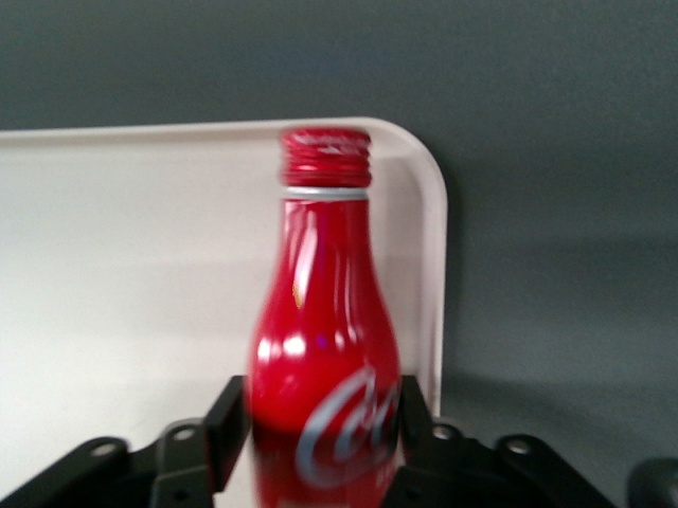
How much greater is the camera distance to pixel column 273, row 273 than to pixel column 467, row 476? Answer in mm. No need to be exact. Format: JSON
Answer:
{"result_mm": 94}
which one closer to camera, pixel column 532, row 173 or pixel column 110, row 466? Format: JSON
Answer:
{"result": "pixel column 110, row 466"}
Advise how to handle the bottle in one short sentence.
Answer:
Grip it firmly but gently around its body and keep it upright so it doesn't slip or get dented.
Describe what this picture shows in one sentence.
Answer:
A black gripper is around a shiny red Coca-Cola bottle with a red cap, in front of a cream-white tray on a dark grey surface.
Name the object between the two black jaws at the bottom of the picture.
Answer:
A red Coca-Cola bottle
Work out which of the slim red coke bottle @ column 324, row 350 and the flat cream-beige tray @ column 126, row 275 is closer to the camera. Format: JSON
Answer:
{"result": "slim red coke bottle"}
